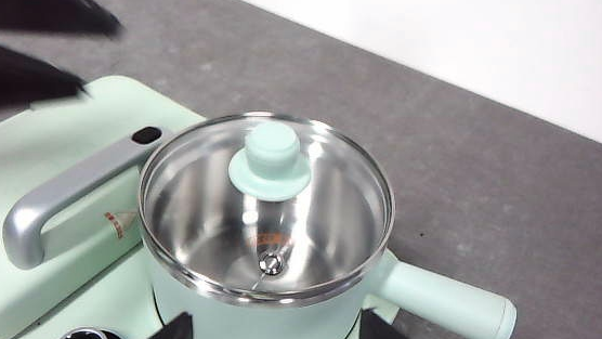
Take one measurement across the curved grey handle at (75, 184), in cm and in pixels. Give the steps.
Physical size ≈ 11.1 cm
Edge pixels: (6, 253), (125, 137)
Size in the image = √((125 − 6)² + (253 − 137)²) = 166 px
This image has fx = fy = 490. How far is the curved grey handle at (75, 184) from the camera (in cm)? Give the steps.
Distance from the camera = focal length × physical size / size in the image = 490 × 11.1 / 166 = 32.8 cm
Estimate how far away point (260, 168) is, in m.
0.282
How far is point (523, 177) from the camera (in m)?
0.565
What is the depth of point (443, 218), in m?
0.511
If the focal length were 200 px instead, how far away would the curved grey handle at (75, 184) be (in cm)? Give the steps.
Distance from the camera = focal length × physical size / size in the image = 200 × 11.1 / 166 = 13.4 cm
